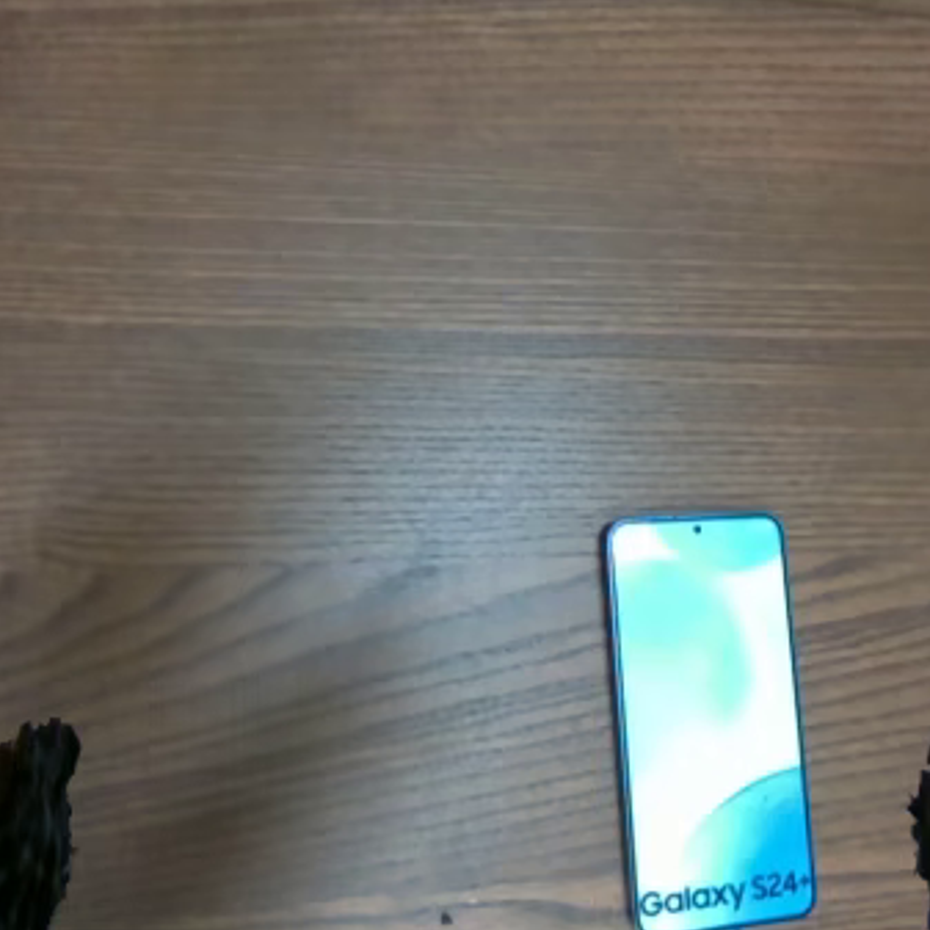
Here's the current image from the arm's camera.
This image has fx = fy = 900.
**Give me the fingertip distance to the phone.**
27.6cm.

